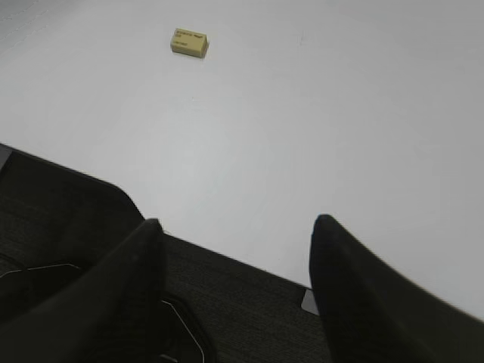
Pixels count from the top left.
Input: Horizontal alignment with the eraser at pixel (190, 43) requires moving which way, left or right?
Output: left
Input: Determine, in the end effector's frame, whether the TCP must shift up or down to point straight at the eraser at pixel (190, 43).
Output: up
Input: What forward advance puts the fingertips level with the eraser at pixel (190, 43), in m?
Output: ~0.281 meters
